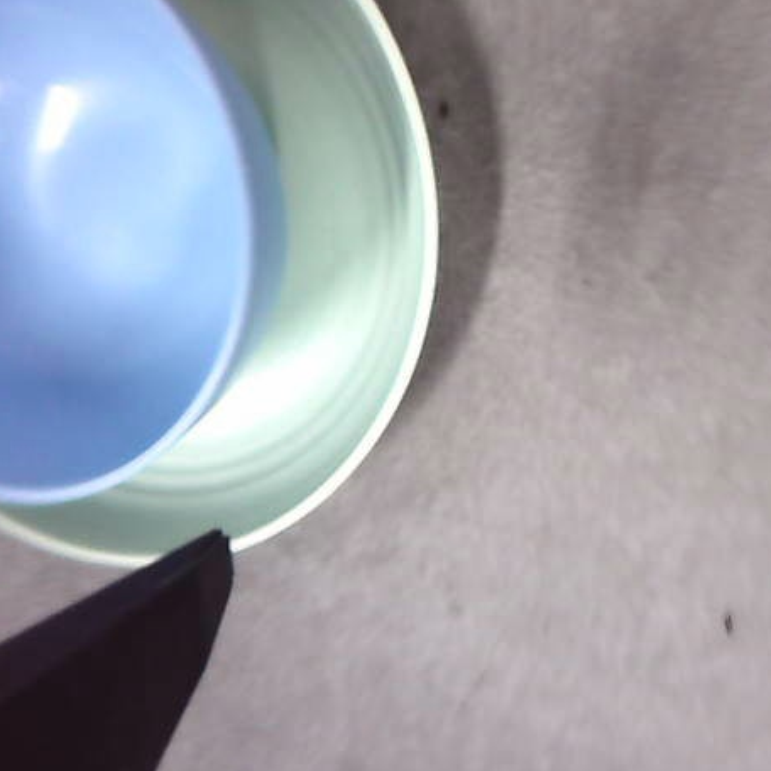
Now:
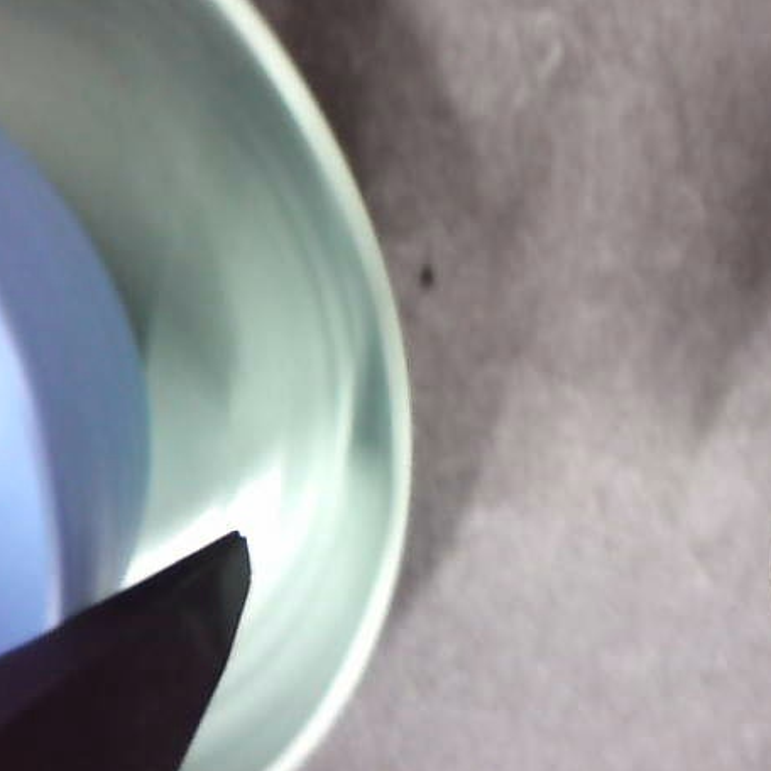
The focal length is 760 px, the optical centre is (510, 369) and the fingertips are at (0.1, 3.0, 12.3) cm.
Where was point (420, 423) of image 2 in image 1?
[448, 210]
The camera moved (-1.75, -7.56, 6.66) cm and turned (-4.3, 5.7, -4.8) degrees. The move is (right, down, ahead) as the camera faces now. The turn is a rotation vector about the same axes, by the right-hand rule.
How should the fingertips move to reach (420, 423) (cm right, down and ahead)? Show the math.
Same point in image 1: (448, 210)
Lens distortion: small
With the camera's turn undone = (448, 210) rotated by (4.3, -5.7, 4.8) degrees = (386, 139)
Disparity in y = 139 − 423 = -284 px
Pixels from centre = 139 − 369 = -230 px
Depth = (focal length × move down − pixels from centre × move ahead) / disparity = (760 × (-7.56) − (-230) × 6.66) / (-284) = (-5745.6 − (-1531.8)) / (-284) = -4213.8 / (-284) = 14.8 cm
Right of the camera = (x − centre x) × depth / focal length = (420 − 510) × 14.8 / 760 = -1.8 cm
Down from the camera = (y − centre y) × depth / focal length = (423 − 369) × 14.8 / 760 = 1.1 cm
Offset = (right, down, depth) − fingertips = (-1.8, 1.1, 14.8) − (0.1, 3.0, 12.3) = (-1.9, -1.9, 2.5) cm
Would the fingertips close on that exact spot? no
